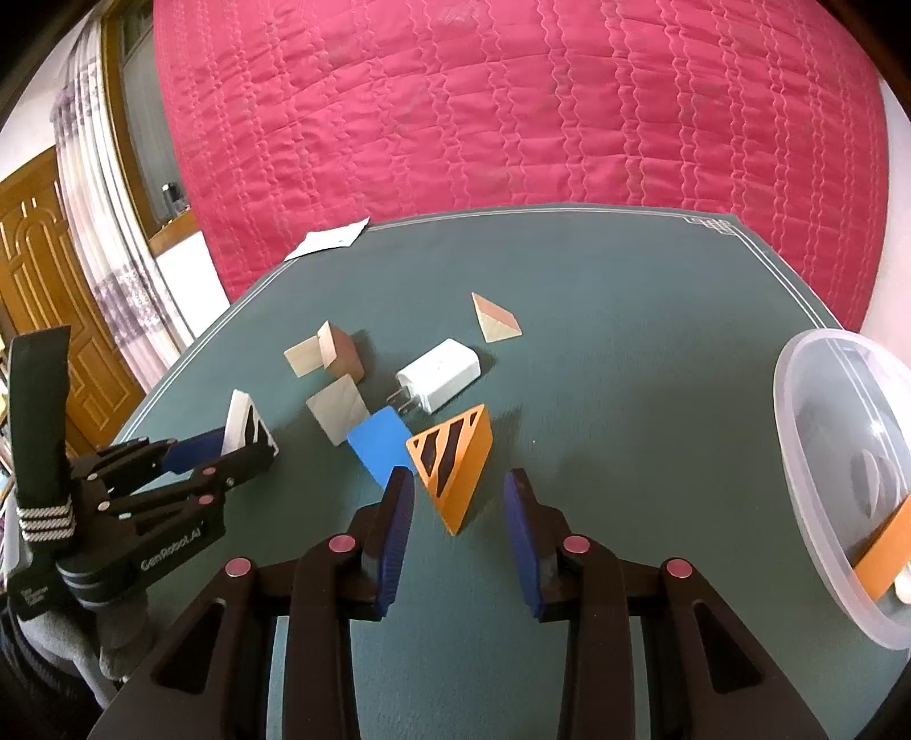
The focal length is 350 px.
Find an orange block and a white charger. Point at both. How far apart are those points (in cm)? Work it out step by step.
Orange block: pixel (447, 453), depth: about 15.1 cm
White charger: pixel (450, 366), depth: about 20.9 cm
Difference across the image: about 4.1 cm
Depth difference = 20.9 - 15.1 = 5.8 cm
Distance = sqrt(difference across the image^2 + depth difference^2) = sqrt(4.1^2 + 5.8^2) = 7.1 cm
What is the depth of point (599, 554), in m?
0.069
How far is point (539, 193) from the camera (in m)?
0.507
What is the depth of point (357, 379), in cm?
24.4
